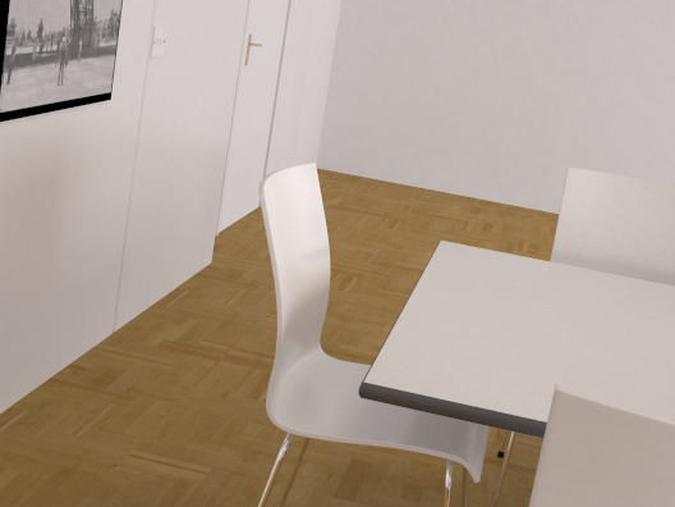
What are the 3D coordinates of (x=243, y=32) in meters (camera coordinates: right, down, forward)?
(-0.42, -0.97, 4.96)

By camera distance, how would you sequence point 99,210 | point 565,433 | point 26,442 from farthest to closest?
point 99,210 → point 26,442 → point 565,433

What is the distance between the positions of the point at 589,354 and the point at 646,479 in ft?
2.83

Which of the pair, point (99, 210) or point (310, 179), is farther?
point (99, 210)

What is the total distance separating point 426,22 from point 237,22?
3102 millimetres

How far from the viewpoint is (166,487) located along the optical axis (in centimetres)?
304

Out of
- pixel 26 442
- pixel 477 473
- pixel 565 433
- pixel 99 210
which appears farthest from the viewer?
pixel 99 210

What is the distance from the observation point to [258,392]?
3.78m

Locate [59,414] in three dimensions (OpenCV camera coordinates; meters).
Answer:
(-0.82, 0.47, 3.37)

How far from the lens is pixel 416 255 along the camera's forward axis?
597 cm

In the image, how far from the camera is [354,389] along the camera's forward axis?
2614 millimetres

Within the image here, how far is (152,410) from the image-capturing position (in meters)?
3.51

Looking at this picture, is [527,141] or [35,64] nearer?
[35,64]

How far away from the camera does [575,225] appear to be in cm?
337

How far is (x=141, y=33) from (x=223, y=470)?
4.89ft

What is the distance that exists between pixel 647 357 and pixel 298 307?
30.1 inches

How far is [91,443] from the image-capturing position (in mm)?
3217

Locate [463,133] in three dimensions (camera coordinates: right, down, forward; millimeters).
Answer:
(872, -828, 7803)

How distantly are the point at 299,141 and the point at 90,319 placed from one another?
367 cm

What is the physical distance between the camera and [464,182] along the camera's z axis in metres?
7.87

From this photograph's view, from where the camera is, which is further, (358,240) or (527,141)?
(527,141)

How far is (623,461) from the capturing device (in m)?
1.44

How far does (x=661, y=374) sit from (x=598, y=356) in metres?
0.13
